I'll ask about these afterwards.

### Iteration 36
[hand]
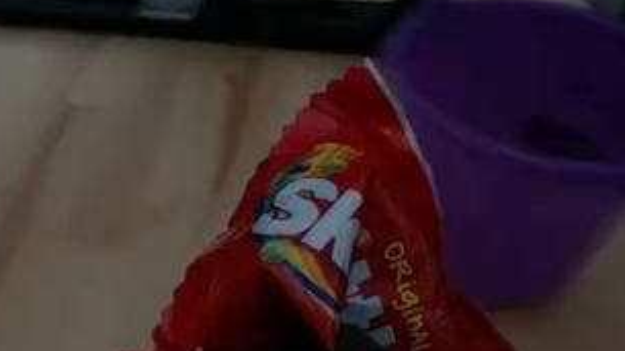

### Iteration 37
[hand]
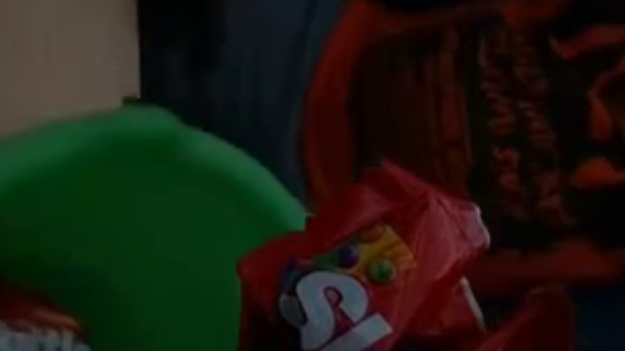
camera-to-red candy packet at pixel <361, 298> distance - 9.2 cm
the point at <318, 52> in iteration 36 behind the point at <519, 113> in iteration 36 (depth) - 17.9 cm
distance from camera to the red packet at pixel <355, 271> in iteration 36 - 11.0 cm
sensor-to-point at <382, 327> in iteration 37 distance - 9.1 cm
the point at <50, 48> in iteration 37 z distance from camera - 29.0 cm
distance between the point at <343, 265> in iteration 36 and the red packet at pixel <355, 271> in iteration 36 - 0.6 cm
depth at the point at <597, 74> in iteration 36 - 41.0 cm
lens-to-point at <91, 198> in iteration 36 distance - 45.4 cm
